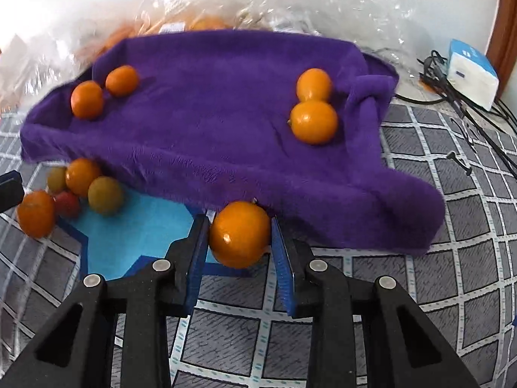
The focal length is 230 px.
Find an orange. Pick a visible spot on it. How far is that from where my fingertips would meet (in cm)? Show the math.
Where the fingertips would meet: pixel (241, 226), depth: about 12.9 cm
Orange: pixel (240, 233), depth: about 10.2 cm
Forward = object depth - fingertip depth = 10.2 - 12.9 = -2.7 cm
Right of the fingertips: about -0.1 cm
Down from the fingertips: about -0.4 cm
Distance = sqrt(forward^2 + right^2 + down^2) = sqrt((-2.7)^2 + (-0.1)^2 + (-0.4)^2) = 2.7 cm
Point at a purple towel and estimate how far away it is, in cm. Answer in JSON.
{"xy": [228, 117], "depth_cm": 19.5}
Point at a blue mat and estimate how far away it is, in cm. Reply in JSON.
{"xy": [137, 230], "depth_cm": 14.0}
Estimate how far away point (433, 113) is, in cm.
17.9
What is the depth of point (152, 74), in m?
0.263
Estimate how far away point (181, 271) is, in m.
0.075
